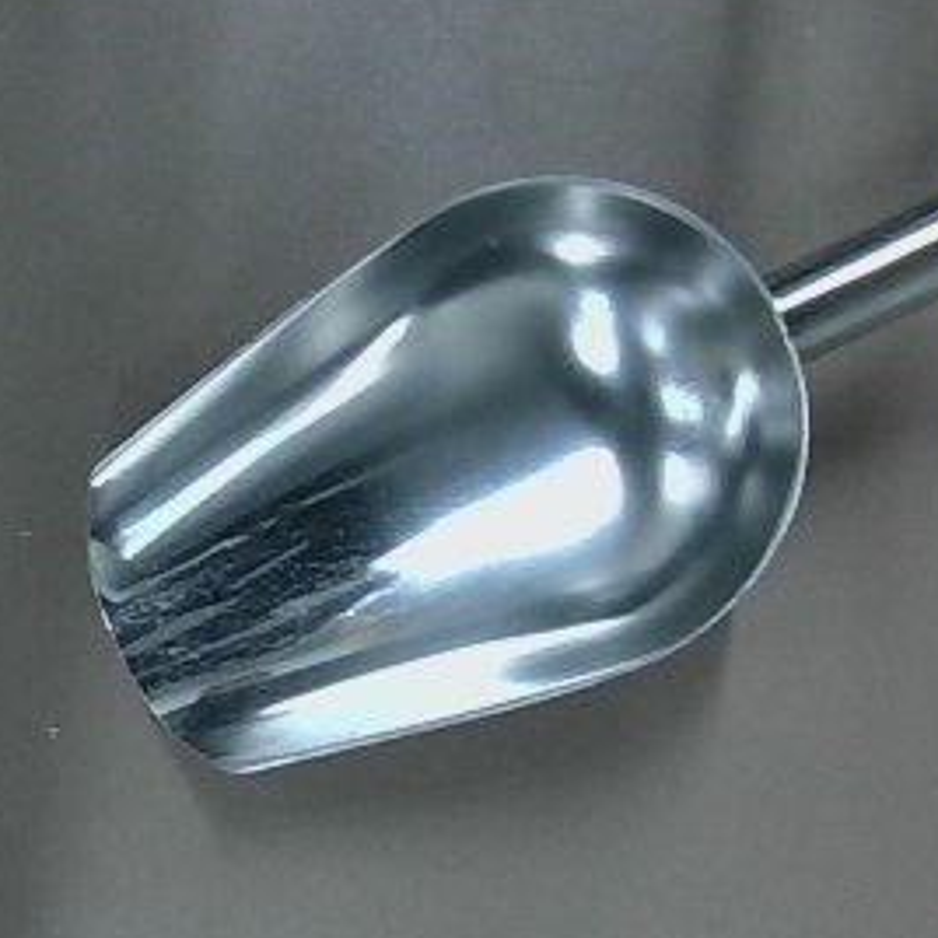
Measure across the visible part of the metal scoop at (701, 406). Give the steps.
Real size ≈ 8.4 cm
Edge pixels: (551, 180), (786, 533)
Apparent size = √((786 − 551)² + (533 − 180)²) = 424 px
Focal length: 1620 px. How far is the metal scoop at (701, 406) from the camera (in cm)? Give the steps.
Depth = focal length × real size / apparent size = 1620 × 8.4 / 424 = 32.1 cm
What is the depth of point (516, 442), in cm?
32.9
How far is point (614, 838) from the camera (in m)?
0.352
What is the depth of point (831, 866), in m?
0.353
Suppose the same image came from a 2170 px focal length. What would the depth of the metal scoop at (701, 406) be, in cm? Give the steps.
Depth = focal length × real size / apparent size = 2170 × 8.4 / 424 = 43.0 cm
